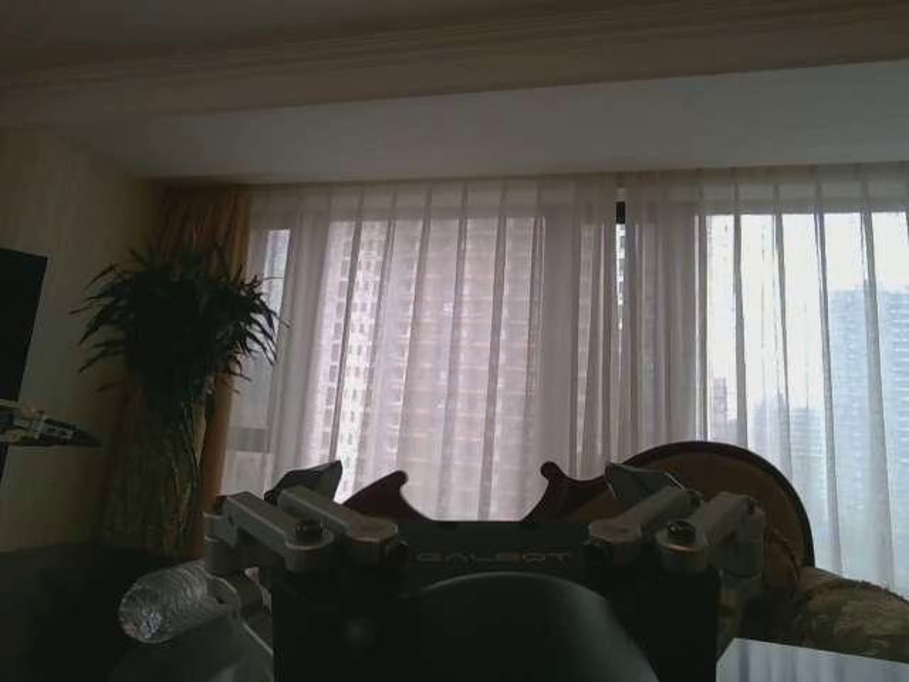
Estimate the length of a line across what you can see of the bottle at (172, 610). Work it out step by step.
Real span: about 6.1 cm
Edges: (155, 572), (183, 633)
Apparent span = sqrt((183 - 155)^2 + (633 - 572)^2) = 67 px
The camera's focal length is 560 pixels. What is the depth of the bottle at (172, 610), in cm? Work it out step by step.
Depth = focal length * real span / apparent span = 560 * 6.1 / 67 = 51.0 cm
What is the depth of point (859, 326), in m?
2.340
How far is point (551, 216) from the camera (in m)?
2.729
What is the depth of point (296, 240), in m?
3.049
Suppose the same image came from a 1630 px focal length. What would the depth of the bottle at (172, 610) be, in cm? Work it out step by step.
Depth = focal length * real span / apparent span = 1630 * 6.1 / 67 = 148.4 cm
